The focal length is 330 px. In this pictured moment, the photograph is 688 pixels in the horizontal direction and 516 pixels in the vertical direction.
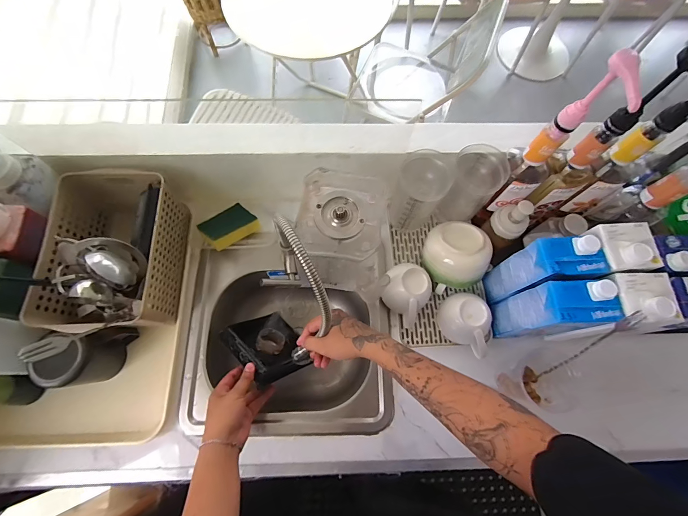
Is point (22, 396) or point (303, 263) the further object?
point (22, 396)

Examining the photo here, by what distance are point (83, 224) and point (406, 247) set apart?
0.603m

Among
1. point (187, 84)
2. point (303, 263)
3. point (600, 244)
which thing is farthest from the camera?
point (187, 84)

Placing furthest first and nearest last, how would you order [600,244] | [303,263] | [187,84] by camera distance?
[187,84], [600,244], [303,263]

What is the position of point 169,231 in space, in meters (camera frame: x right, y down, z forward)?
(-0.313, -0.048, 0.598)

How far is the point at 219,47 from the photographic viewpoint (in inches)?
72.37

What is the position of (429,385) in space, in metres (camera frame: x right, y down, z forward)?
(0.110, 0.163, 0.427)

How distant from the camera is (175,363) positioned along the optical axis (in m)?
0.599

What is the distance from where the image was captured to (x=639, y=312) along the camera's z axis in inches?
16.87

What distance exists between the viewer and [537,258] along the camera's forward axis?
489 millimetres

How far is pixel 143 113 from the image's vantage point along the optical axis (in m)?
1.289

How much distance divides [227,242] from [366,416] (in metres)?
0.408

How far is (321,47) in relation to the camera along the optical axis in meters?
1.151

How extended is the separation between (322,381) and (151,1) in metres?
1.847

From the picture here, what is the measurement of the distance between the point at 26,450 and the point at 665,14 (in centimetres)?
274.3

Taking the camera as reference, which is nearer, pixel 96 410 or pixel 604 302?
pixel 604 302

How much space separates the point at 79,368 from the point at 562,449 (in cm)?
63.5

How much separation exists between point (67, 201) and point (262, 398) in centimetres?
46.4

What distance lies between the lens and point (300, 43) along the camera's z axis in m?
1.149

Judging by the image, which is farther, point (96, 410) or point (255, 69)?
point (255, 69)

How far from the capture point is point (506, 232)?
0.593m

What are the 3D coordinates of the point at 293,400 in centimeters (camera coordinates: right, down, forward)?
(-10.6, 29.9, 69.9)

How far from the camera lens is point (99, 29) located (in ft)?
4.052
